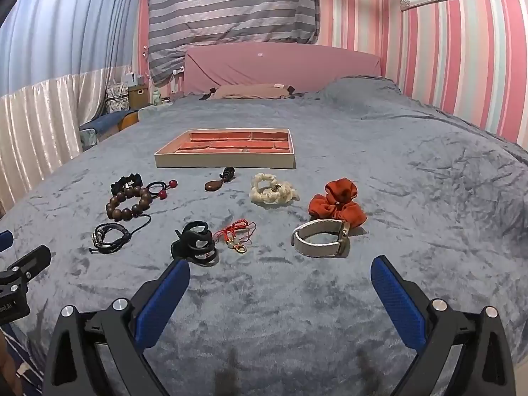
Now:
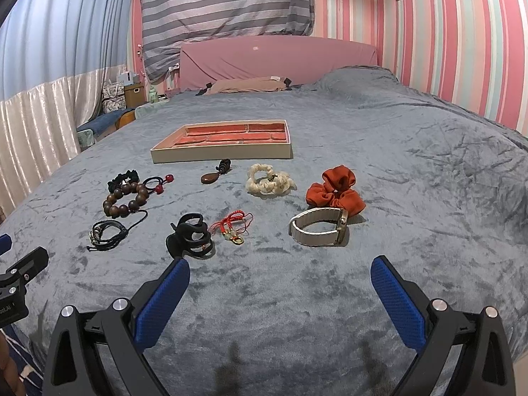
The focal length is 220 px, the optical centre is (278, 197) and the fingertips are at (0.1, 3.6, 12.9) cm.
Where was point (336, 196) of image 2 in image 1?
[338, 208]
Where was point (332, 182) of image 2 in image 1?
[334, 194]
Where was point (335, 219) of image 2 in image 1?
[337, 231]
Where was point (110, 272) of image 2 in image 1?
[112, 275]
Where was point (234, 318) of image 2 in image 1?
[237, 325]
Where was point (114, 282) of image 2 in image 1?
[116, 285]
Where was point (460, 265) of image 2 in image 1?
[457, 278]
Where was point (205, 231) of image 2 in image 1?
[210, 239]
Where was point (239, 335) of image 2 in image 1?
[242, 342]
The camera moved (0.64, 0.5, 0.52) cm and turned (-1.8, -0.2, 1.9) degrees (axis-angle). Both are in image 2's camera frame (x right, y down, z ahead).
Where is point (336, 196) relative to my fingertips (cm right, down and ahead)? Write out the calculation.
Match in image 1: (338, 208)
Lens distortion: small
Corrected for the turn = (338, 208) rotated by (1.8, 0.2, -1.9) degrees = (339, 199)
Shift in x = 339 - 336 = 3 px, too small to triangulate
Estimated depth ≈ 32.8 cm
Right of the camera ≈ 8.9 cm
Down from the camera ≈ -0.2 cm
Offset = (right, down, depth) - fingertips = (8.9, -0.2, 32.8) - (0.1, 3.6, 12.9) = (8.8, -3.8, 19.9) cm
Between the fingers? no
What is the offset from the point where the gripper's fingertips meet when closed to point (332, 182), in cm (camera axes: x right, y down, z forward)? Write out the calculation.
Match in image 1: (334, 194)
Lens distortion: small
Corrected for the turn = (334, 194) rotated by (1.8, 0.2, -1.9) degrees = (335, 185)
Shift in x = 335 - 332 = 3 px, too small to triangulate
Estimated depth ≈ 32.6 cm
Right of the camera ≈ 8.2 cm
Down from the camera ≈ -2.3 cm
Offset = (right, down, depth) - fingertips = (8.2, -2.3, 32.6) - (0.1, 3.6, 12.9) = (8.1, -5.9, 19.7) cm
Between the fingers? no
